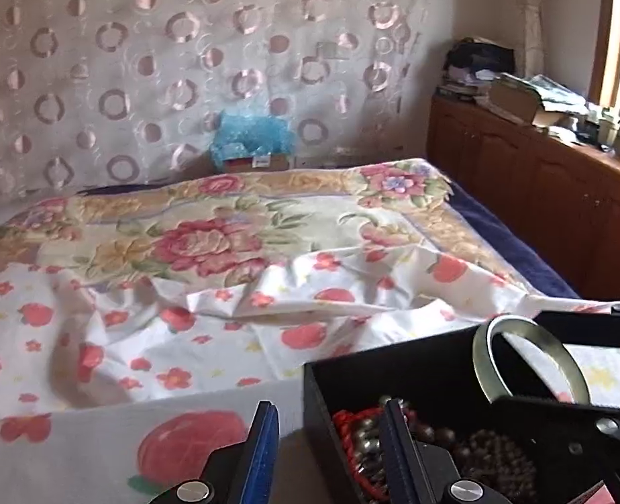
Point column 520, row 80 or point column 347, row 40, which one's closer? Point column 520, row 80, I think.
Going by depth from the camera, is point column 394, row 119 the nearer one relative to point column 137, row 117? nope
How far apart are point column 409, row 86 and point column 347, row 40 in real space, point to point? 43 centimetres
